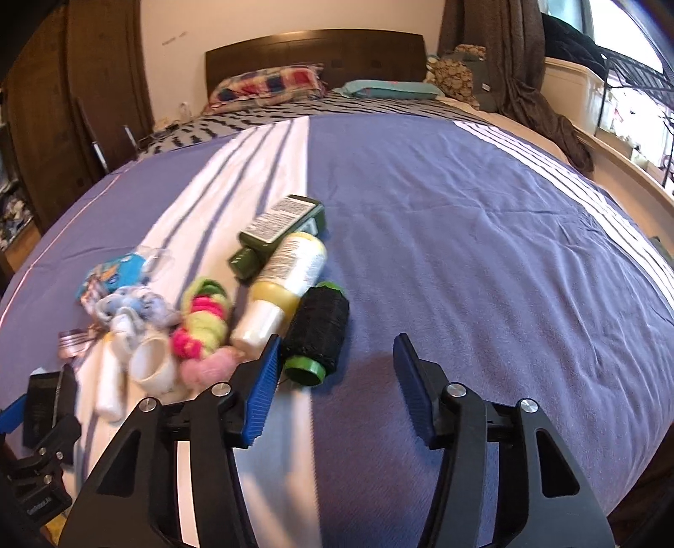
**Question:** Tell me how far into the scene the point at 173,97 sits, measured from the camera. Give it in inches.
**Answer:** 50.5

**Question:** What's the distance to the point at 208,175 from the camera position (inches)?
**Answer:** 14.1

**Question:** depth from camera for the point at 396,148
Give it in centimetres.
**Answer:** 38.4

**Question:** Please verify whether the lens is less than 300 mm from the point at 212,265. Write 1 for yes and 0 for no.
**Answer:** 1

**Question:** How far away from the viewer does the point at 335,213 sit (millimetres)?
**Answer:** 230

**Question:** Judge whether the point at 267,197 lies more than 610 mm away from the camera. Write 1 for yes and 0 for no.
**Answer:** 0

